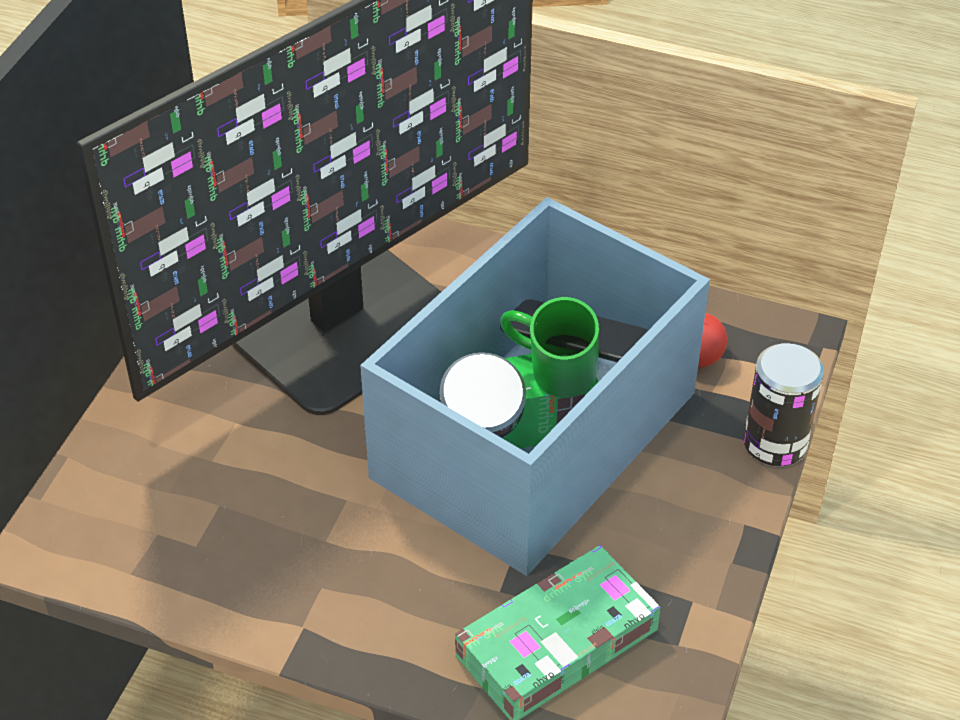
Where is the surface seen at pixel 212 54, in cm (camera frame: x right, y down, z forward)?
(-50.3, -57.5, 323.5)

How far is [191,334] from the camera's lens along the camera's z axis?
1705 millimetres

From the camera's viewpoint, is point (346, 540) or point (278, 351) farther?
point (278, 351)

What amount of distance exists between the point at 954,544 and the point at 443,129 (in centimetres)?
109.5

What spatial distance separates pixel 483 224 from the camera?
90.26 inches

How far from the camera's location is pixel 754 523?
1.71 metres

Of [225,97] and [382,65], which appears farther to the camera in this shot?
[382,65]

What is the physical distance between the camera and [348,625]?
64.17 inches

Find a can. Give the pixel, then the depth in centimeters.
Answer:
(485, 391), 168.0 centimeters

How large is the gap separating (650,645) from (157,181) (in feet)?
2.05

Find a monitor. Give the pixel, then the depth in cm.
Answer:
(305, 189), 170.2 cm

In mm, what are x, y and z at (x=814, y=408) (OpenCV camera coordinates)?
(333, 48, 1712)

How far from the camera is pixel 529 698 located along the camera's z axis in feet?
5.07

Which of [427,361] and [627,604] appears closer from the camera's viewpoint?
[627,604]

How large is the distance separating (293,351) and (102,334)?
9.95 inches

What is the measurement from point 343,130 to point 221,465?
36.6 cm

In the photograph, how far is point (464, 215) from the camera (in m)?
2.29

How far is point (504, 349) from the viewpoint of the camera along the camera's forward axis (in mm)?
1854

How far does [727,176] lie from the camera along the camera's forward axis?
208.7 centimetres
